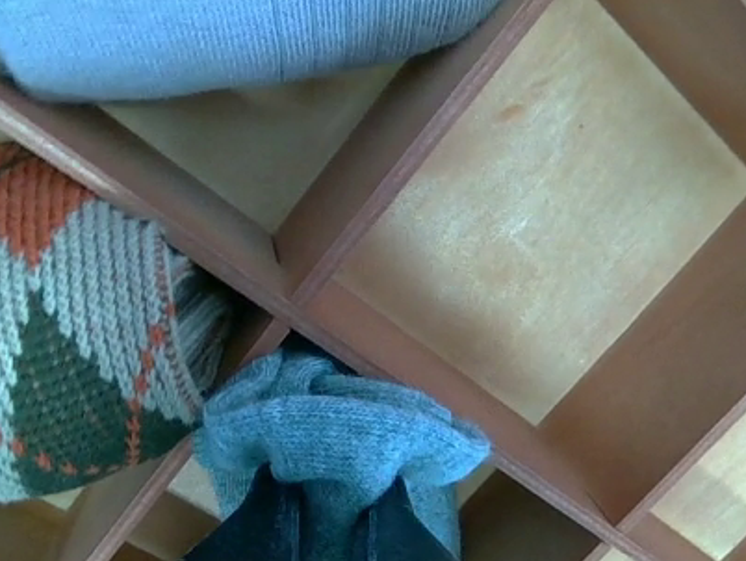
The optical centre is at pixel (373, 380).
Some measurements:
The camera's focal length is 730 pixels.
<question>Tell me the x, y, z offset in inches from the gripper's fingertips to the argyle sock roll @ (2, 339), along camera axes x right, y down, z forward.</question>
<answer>(-1.7, -0.9, -2.1)</answer>
